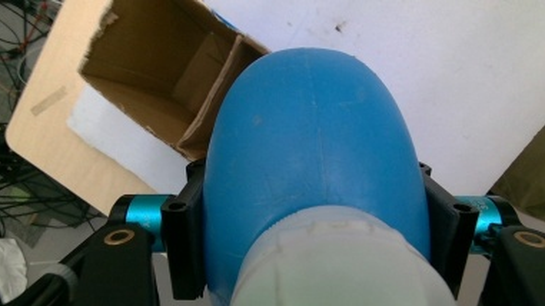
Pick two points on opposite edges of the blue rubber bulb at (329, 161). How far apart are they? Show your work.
Actual size ≈ 6.4 cm
Endpoints: (205, 203), (408, 136)
Size in pixels = √((408 - 205)² + (203 - 136)²) = 214 px
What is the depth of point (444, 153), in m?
0.372
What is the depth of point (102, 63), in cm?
25.3
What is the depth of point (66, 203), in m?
1.246
